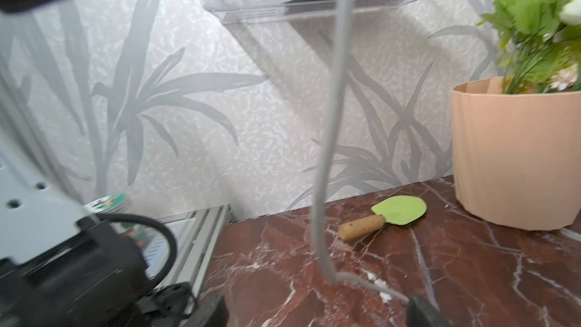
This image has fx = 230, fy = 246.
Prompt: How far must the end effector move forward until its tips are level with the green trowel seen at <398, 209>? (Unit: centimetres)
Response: About 28.1 centimetres

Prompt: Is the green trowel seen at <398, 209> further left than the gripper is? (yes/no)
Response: No

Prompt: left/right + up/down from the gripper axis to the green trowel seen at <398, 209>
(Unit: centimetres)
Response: Right 15.7 centimetres and down 15.5 centimetres

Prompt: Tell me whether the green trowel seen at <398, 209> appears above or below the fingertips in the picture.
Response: Above

